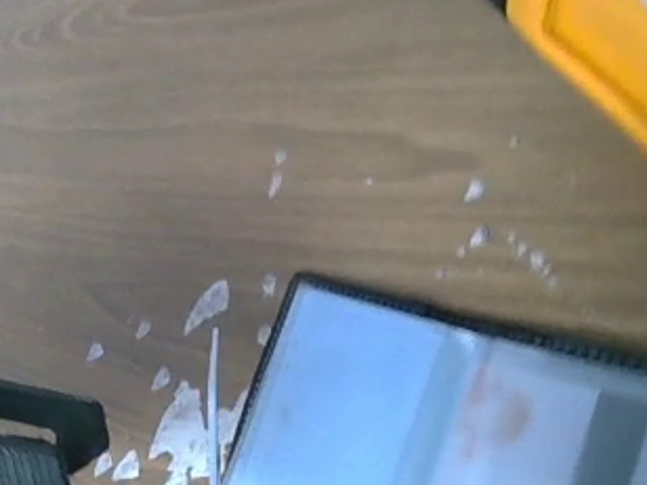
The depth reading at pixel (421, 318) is 0.236 m.
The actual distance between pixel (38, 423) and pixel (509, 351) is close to 0.129 m.
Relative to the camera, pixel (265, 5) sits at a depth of 0.345 m.
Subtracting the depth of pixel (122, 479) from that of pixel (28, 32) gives 0.186 m.
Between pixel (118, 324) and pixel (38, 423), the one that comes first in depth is pixel (38, 423).
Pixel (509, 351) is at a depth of 0.216 m.
